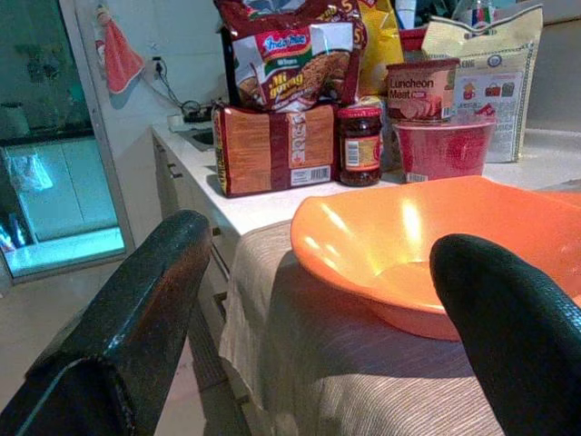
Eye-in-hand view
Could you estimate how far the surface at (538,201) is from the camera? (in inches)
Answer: 10.3in
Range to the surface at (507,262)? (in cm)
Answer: 7.9cm
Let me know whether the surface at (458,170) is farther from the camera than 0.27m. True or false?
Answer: true
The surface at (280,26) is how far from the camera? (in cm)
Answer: 47.7cm
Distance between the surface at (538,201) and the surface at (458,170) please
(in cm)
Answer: 22.1cm
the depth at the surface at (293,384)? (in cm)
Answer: 25.8cm
